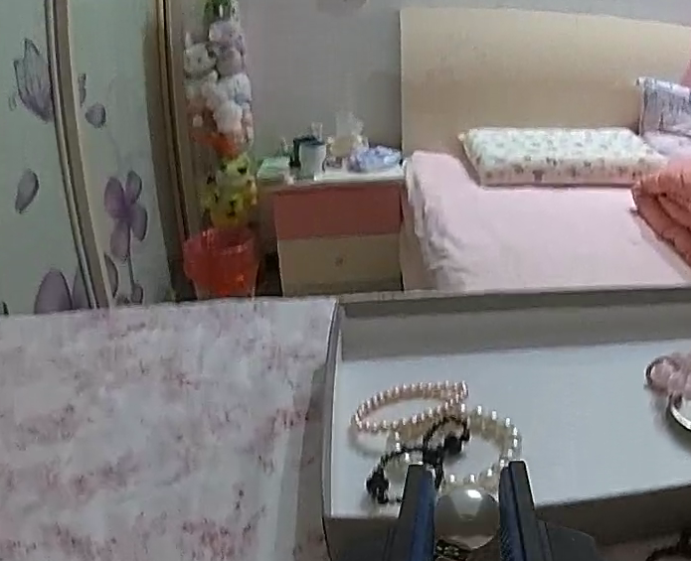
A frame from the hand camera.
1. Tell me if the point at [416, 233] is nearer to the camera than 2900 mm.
Yes
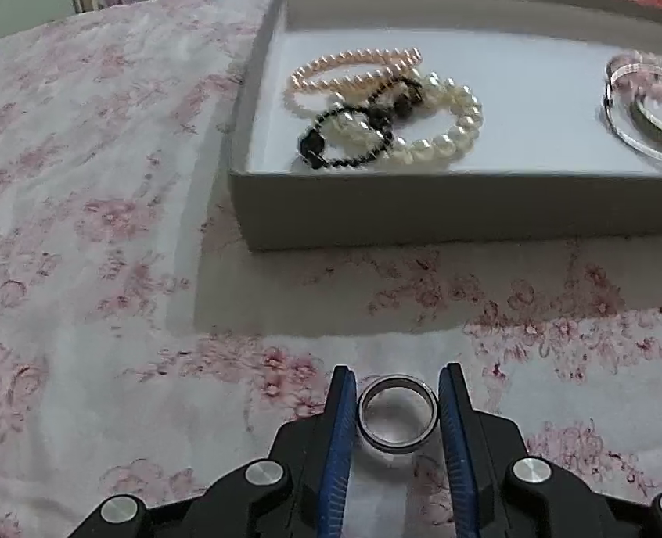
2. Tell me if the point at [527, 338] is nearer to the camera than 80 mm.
No
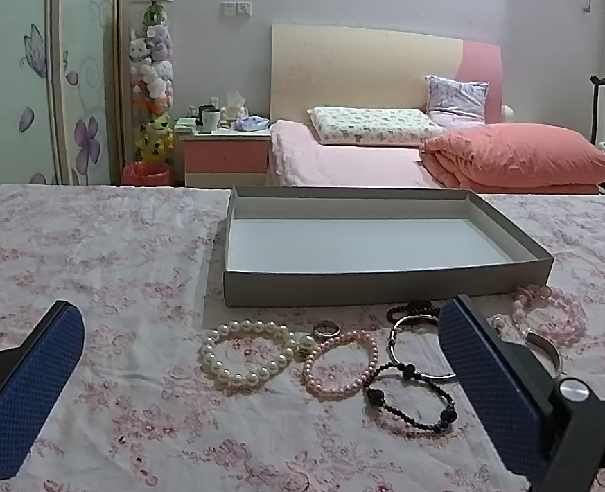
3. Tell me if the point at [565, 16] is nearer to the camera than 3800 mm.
Yes
